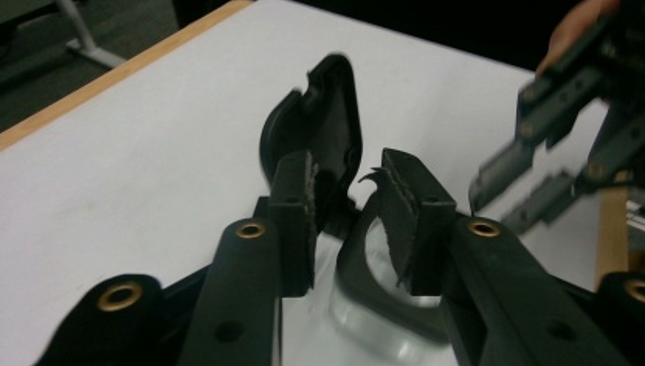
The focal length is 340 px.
Q: Less than 30 centimetres from the camera: is that where the spot at (337, 73) is?
A: Yes
Q: What is the distance between the camera and the spot at (107, 247)? In cm, please.
A: 26.0 centimetres
Q: Can you tell me which is farther away, the spot at (129, 17) or the spot at (98, 154)?
A: The spot at (129, 17)
Q: How far does the spot at (475, 245) lie from the point of view of this shot? In cm, please.
A: 6.9 centimetres
Q: the depth at the spot at (482, 151)? In cm, please.
A: 34.7 centimetres
Q: Where along the depth axis is the spot at (22, 75), counting from the camera? In cm, please.
A: 161.5 centimetres
Q: Roughly how far is the spot at (98, 154) from the spot at (129, 17) in the actual scene? In cm, please.
A: 210.0 centimetres
Q: Next, the distance between the spot at (482, 151) and the spot at (107, 247). In cm, please.
A: 35.5 centimetres
